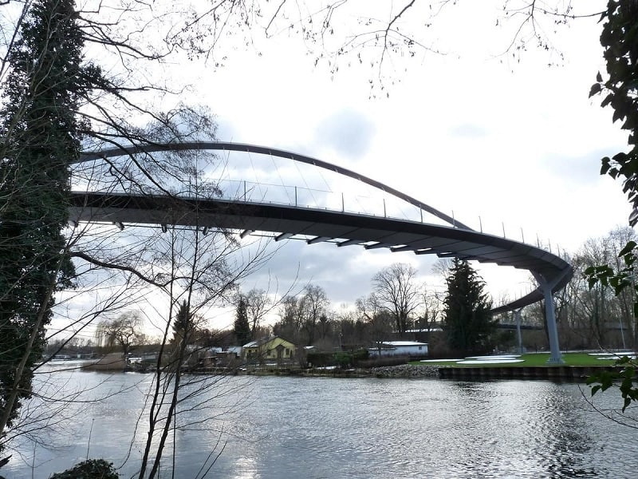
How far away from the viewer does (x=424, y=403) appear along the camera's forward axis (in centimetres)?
1956

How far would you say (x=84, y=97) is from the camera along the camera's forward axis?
18.7ft

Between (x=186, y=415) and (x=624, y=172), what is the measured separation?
17.7m

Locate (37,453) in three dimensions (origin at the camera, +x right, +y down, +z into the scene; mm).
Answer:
(-6931, 5245, 11648)

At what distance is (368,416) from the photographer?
54.3ft

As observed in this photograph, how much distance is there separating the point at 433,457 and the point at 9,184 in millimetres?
9599

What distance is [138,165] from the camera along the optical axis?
741cm

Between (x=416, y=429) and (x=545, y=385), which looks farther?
(x=545, y=385)

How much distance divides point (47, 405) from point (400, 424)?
11.8m

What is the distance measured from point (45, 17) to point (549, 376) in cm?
3104

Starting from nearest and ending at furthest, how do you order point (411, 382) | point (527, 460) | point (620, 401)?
point (527, 460), point (620, 401), point (411, 382)

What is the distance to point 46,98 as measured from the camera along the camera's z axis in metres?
4.53

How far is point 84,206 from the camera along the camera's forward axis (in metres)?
3.85

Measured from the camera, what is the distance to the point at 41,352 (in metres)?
5.83

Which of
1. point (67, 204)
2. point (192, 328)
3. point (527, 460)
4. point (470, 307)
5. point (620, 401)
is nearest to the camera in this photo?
point (192, 328)

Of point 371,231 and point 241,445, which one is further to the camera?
point 371,231

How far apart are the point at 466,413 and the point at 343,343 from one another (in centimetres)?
5165

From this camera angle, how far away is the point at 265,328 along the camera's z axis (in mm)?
3955

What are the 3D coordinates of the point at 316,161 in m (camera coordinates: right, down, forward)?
(-0.19, -5.36, 32.69)

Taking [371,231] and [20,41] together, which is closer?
[20,41]

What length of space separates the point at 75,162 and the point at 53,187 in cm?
100

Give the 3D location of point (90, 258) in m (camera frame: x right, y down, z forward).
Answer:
(-2.18, 0.18, 4.52)

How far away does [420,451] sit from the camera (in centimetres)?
1073
